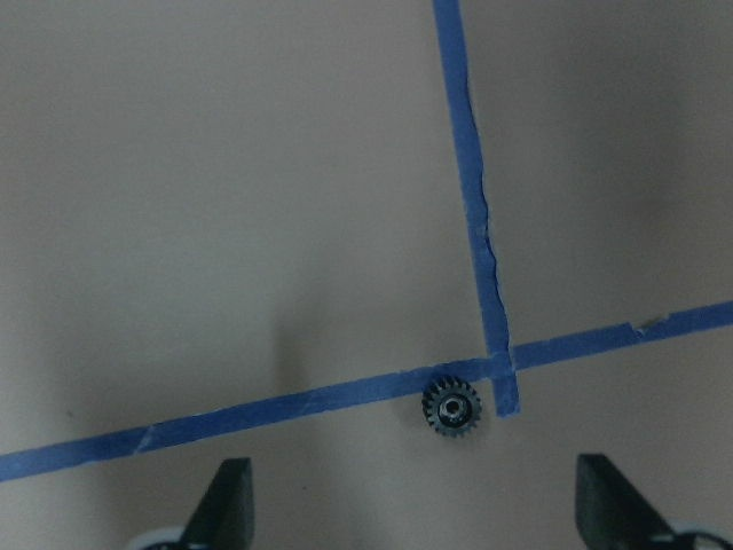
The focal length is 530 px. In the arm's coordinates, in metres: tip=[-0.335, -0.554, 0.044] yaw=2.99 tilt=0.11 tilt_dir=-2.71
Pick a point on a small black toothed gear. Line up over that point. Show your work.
Small black toothed gear: pixel (451, 403)
Spot straight below the gripper: (391, 416)
Offset right in the image ≈ 0.023 m
Offset up in the image ≈ 0.006 m
Image right, in the arm's axes = (cos(yaw), sin(yaw)) = (cos(2.99), sin(2.99)) = (-0.989, 0.151)
Image up, in the arm's axes = (-sin(yaw), cos(yaw)) = (-0.151, -0.989)
Move = offset right × image right + offset up × image up = 0.023 × (-0.989, 0.151) + 0.006 × (-0.151, -0.989) = (-0.024, -0.002) m
Goal = tip + move = (-0.335, -0.554) + (-0.024, -0.002) = (-0.359, -0.556) m
Distance to move = √((-0.024)² + (-0.002)²) = 0.024 m
Lined up to begin with (within 0.02 m)? 0.024 ≥ 0.02, so no
